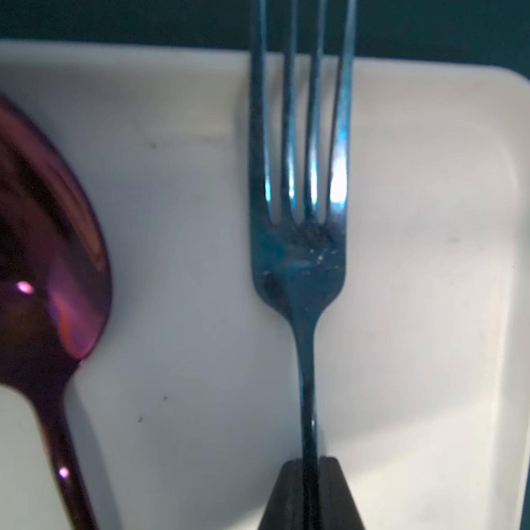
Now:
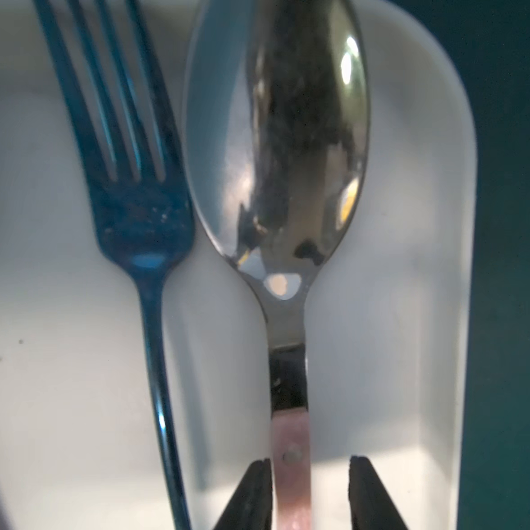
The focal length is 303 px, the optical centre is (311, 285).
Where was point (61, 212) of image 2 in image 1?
[217, 259]
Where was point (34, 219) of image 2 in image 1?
[190, 266]
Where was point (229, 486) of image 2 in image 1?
hidden
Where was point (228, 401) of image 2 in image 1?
[346, 426]
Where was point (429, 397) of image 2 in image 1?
[501, 399]
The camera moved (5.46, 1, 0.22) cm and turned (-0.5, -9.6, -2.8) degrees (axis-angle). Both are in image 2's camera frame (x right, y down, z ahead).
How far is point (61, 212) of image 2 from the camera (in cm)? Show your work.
Match in image 1: (217, 259)
Lens distortion: small
Corrected for the turn = (217, 259) rotated by (0.5, 9.6, 2.8) degrees = (272, 254)
Parallax in x = 272 - 61 = 211 px
Pixels from centre = 272 - 311 = -39 px
Depth = (focal length * move right - pixels from centre * move ahead) / parallax = (303 * 5.46 - (-39) * 0.22) / 211 = (1654.38 - (-8.58)) / 211 = 1662.96 / 211 = 7.9 cm
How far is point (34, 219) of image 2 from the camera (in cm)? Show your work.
Match in image 1: (190, 266)
Lens distortion: small
Corrected for the turn = (190, 266) rotated by (0.5, 9.6, 2.8) degrees = (247, 260)
Parallax in x = 247 - 34 = 213 px
Pixels from centre = 247 - 311 = -64 px
Depth = (focal length * move right - pixels from centre * move ahead) / parallax = (303 * 5.46 - (-64) * 0.22) / 213 = (1654.38 - (-14.08)) / 213 = 1668.46 / 213 = 7.8 cm
